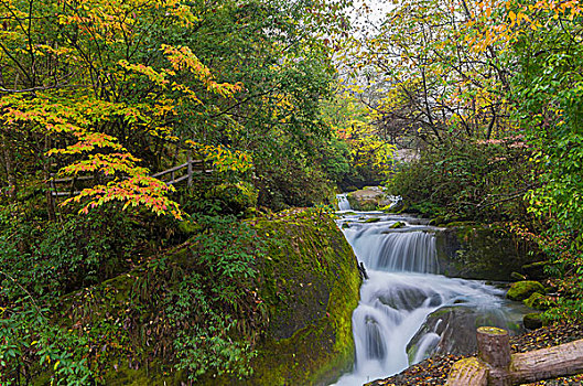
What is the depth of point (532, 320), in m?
4.945
